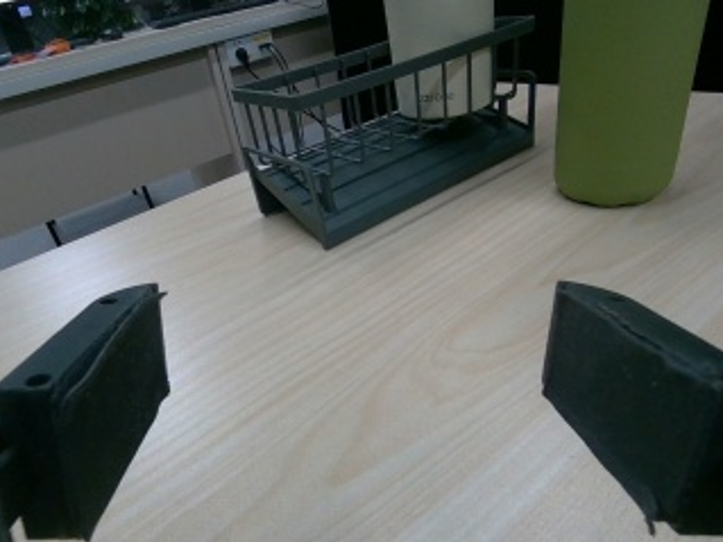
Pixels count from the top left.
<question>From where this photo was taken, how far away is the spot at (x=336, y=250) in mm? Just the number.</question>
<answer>338</answer>
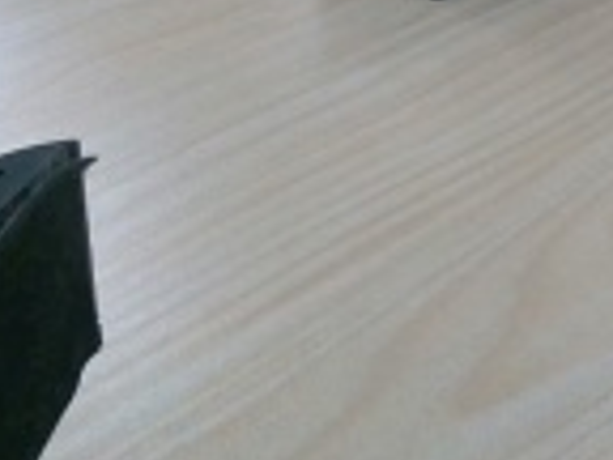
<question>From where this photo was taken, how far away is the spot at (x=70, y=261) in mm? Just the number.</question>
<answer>96</answer>
